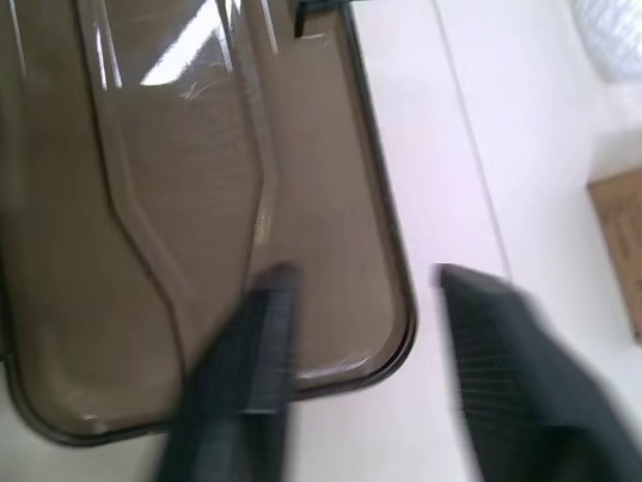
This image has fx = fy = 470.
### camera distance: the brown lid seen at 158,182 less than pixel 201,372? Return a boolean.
False

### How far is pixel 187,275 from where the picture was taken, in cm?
Around 13.1 centimeters.

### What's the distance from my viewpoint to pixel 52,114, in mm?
Around 129 millimeters.

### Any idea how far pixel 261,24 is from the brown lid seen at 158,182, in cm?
Around 5.5 centimeters.

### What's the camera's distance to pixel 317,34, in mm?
Around 140 millimeters.

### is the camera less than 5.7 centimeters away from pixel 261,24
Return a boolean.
False

